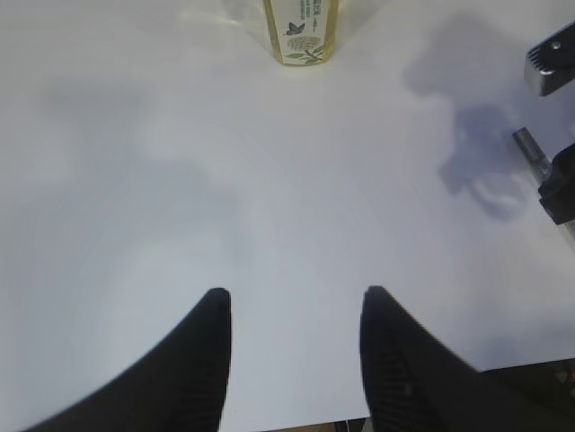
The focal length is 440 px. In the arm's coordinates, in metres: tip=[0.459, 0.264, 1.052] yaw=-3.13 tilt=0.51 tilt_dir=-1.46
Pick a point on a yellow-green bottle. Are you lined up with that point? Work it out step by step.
Yellow-green bottle: at (302, 26)
Going straight down, the gripper lands at: (308, 279)
Gap right in the picture: about -0.005 m
Gap up in the picture: about 0.203 m
Picture right, in the arm's axes = (cos(yaw), sin(yaw)) = (cos(-3.13), sin(-3.13)) = (-1.000, -0.012)
Picture up, in the arm's axes = (-sin(yaw), cos(yaw)) = (0.012, -1.000)
Move = gap right * picture right + gap up * picture up = -0.005 * (-1.000, -0.012) + 0.203 * (0.012, -1.000) = (0.007, -0.203) m
Target = tip + move = (0.459, 0.264) + (0.007, -0.203) = (0.466, 0.061) m
Distance to move = sqrt(0.007^2 + (-0.203)^2) = 0.203 m
Lined up (within 0.02 m)? 0.203 >= 0.02, so no
